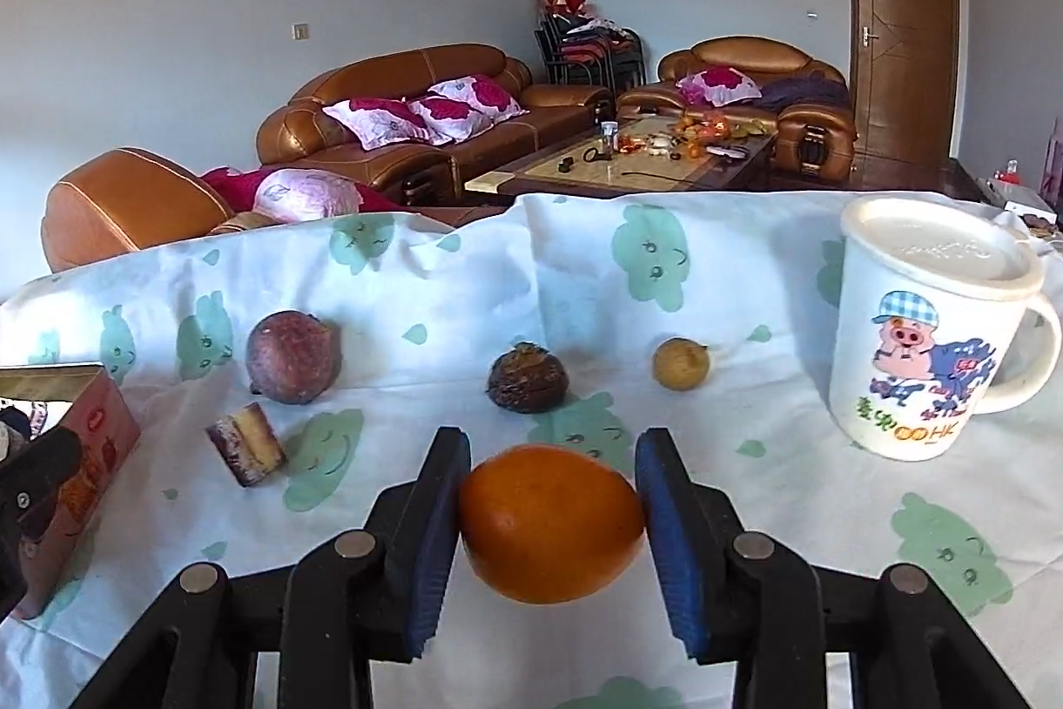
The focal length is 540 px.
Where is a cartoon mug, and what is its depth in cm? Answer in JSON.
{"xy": [941, 288], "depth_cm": 15.3}
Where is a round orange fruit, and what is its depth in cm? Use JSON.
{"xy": [549, 520], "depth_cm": 9.3}
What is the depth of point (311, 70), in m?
2.519
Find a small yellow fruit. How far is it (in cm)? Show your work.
Location: (680, 363)
Endpoints: (652, 364), (709, 364)
Span in pixels = 709 - 652 = 57 px
Actual span ≈ 2.8 cm
Depth = focal length × actual span / span in pixels = 540 × 2.8 / 57 = 26.5 cm
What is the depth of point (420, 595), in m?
0.069
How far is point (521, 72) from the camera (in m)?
3.610
